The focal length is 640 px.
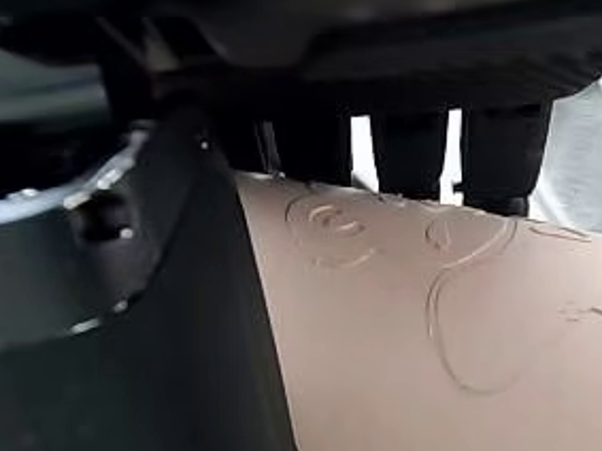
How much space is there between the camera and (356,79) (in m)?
0.06

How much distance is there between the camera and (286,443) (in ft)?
0.24

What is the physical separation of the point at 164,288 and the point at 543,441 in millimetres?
65

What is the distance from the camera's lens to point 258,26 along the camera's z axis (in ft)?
0.16

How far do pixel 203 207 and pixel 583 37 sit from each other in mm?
35

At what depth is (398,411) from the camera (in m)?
0.09

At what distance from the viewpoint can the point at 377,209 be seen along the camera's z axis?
0.10 m

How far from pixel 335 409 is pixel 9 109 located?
0.178 ft

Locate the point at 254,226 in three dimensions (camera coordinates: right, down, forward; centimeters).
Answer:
(-0.7, 0.0, 9.3)

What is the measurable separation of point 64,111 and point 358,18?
0.03 metres

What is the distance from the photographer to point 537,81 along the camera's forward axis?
6.7 cm

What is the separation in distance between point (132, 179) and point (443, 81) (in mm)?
33

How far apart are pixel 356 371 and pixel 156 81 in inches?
1.90

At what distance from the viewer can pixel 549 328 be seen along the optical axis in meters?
0.10

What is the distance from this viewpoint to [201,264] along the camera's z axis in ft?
0.20

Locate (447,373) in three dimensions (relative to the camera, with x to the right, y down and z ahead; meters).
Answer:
(0.021, 0.021, 0.089)

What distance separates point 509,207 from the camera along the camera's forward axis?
0.13m

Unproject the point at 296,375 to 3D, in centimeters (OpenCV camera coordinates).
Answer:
(-0.1, 2.0, 8.5)
